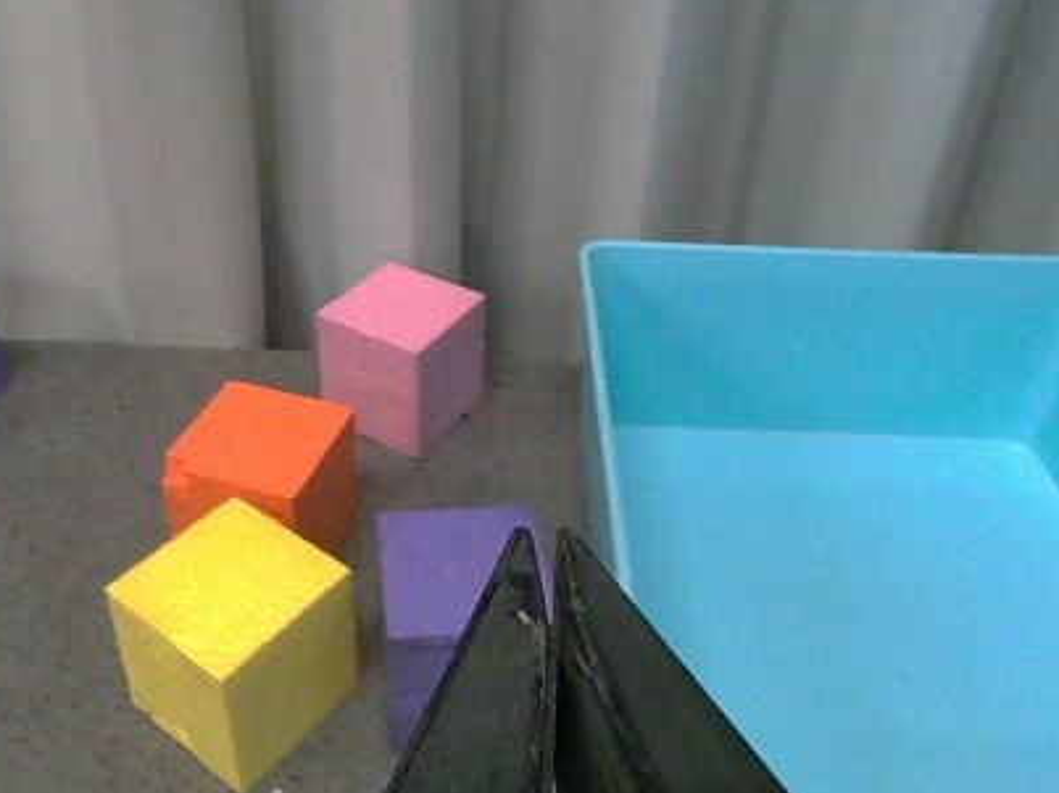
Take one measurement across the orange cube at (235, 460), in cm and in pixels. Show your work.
Actual span ≈ 8.1 cm
Endpoints: (167, 453), (358, 475)
Span in pixels = √((358 - 167)² + (475 - 453)²) = 192 px
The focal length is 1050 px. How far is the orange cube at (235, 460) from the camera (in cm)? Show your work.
Distance = focal length × actual span / span in pixels = 1050 × 8.1 / 192 = 44.3 cm
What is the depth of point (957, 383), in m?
0.51
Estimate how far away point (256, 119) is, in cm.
56.6
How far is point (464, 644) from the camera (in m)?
0.08
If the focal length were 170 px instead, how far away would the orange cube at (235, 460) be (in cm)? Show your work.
Distance = focal length × actual span / span in pixels = 170 × 8.1 / 192 = 7.2 cm
